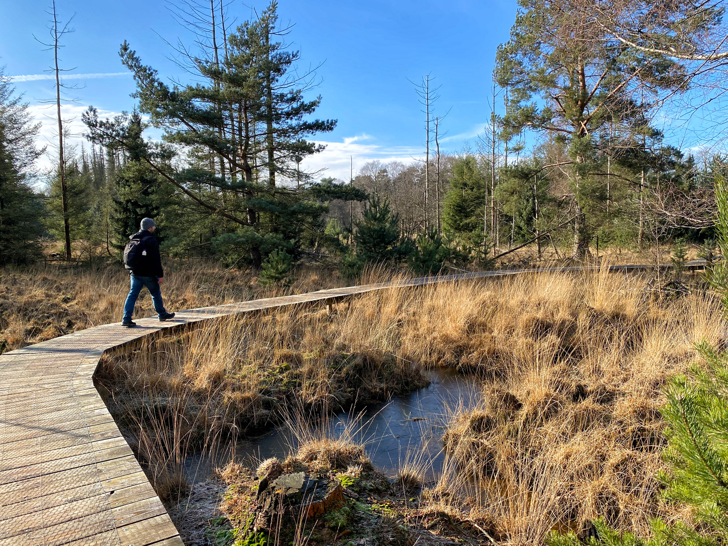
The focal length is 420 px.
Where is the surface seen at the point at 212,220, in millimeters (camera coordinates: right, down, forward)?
(-5065, -1757, 14070)

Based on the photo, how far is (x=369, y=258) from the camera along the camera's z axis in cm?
1241

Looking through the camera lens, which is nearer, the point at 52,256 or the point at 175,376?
the point at 175,376

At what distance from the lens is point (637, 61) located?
11125 mm

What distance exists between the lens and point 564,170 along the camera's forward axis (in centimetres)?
1585

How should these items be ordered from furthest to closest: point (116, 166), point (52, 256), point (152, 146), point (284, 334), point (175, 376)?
point (116, 166) > point (52, 256) > point (152, 146) > point (284, 334) > point (175, 376)

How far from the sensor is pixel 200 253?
15.8m

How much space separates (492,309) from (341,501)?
19.5ft

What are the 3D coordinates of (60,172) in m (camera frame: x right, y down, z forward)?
(-11.48, -3.81, 15.92)

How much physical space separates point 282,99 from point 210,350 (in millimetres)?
9308

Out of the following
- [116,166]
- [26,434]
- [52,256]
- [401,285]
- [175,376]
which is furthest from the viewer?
[116,166]

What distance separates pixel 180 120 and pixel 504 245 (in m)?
17.1

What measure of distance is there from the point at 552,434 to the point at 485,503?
47.7 inches

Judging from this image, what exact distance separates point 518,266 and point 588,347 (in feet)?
28.4

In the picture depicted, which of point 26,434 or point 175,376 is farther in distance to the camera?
point 175,376

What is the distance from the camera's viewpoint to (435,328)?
7.73 meters

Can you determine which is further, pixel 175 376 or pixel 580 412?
pixel 175 376

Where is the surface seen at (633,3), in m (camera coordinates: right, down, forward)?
(3.31, -3.31, 5.18)

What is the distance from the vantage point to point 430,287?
9.59 meters

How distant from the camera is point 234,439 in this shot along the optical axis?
4.63m

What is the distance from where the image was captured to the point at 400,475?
3787 mm

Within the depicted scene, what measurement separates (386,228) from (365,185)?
122 ft

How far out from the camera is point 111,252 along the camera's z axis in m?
16.3
